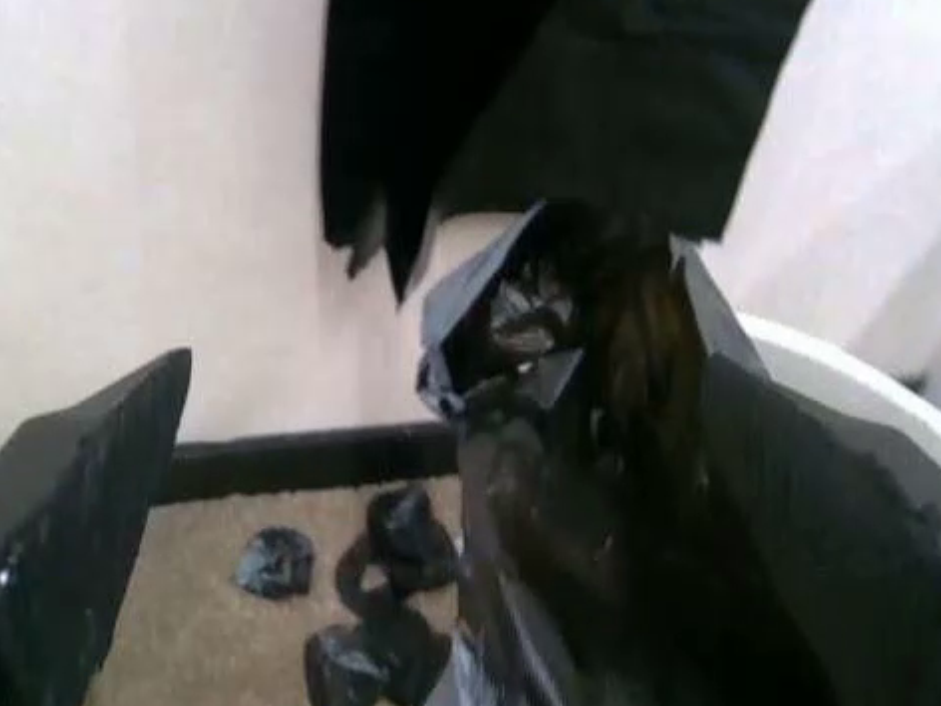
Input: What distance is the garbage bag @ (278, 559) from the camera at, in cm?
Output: 53.6
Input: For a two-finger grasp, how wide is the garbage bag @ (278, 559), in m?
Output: 0.057
